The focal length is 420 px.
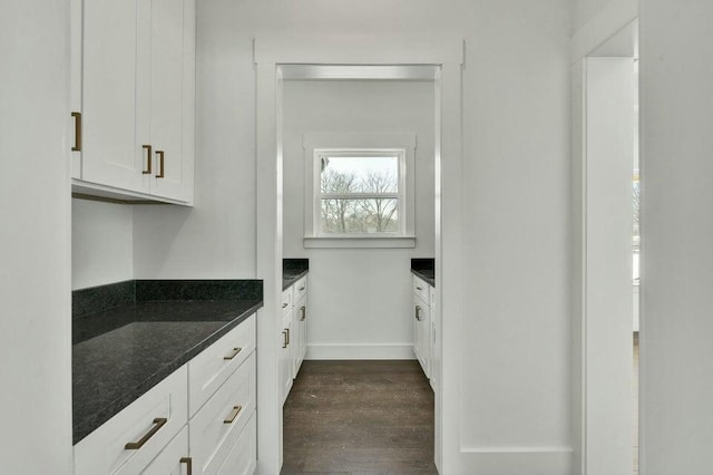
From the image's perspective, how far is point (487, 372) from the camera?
82.3 inches

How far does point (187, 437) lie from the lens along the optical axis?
124cm

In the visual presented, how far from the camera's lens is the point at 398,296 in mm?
4066

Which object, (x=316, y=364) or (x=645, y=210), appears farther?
(x=316, y=364)

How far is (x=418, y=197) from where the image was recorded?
4117 mm

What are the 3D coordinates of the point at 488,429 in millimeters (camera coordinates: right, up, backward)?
(649, -945, -2088)

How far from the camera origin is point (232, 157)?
6.73 feet

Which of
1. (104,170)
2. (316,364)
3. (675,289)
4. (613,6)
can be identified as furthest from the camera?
(316,364)

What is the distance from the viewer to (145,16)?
1.51m

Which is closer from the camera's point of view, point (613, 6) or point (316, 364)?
point (613, 6)

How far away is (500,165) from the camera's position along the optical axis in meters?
2.09

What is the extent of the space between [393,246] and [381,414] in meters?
1.66

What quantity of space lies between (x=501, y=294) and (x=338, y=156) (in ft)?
8.24

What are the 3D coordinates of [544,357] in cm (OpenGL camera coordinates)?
(93, -59, -210)

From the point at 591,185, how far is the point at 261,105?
1.60 meters

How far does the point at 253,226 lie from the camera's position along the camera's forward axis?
2.06 m

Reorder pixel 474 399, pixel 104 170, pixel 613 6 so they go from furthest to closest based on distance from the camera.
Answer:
pixel 474 399 > pixel 613 6 > pixel 104 170

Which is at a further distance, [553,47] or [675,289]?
[553,47]

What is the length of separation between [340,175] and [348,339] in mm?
1596

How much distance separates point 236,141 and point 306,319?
2290 millimetres

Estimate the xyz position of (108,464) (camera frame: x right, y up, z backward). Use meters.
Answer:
(-0.50, -0.46, -0.86)

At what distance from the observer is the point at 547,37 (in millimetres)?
2096

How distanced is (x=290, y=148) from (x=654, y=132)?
3.75 meters
